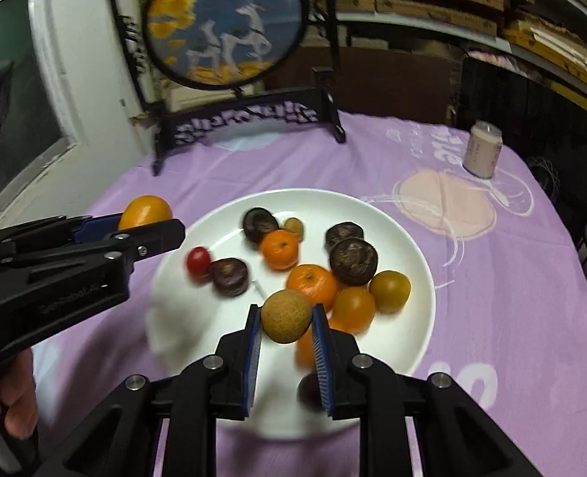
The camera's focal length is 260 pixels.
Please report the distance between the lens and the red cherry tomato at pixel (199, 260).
~24.2 cm.
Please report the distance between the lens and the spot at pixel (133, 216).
~13.5 cm.
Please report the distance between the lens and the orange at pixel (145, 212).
~13.7 cm.
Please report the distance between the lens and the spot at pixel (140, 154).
~127.6 cm.
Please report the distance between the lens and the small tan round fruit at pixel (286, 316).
~11.0 cm.
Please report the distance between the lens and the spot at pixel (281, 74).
~102.9 cm.
